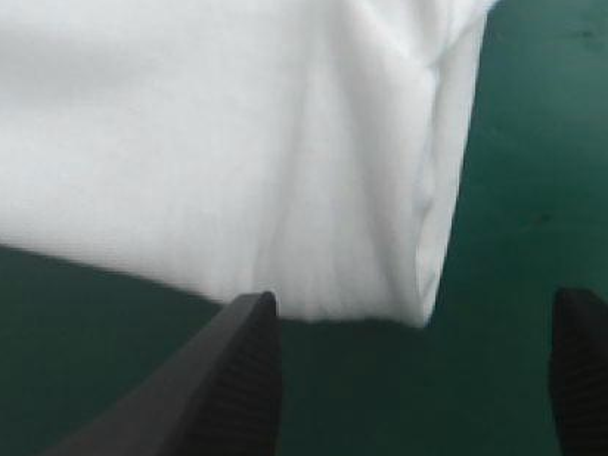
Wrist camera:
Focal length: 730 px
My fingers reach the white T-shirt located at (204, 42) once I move 4.2 centimeters to the left, 4.1 centimeters up and 4.6 centimeters forward.
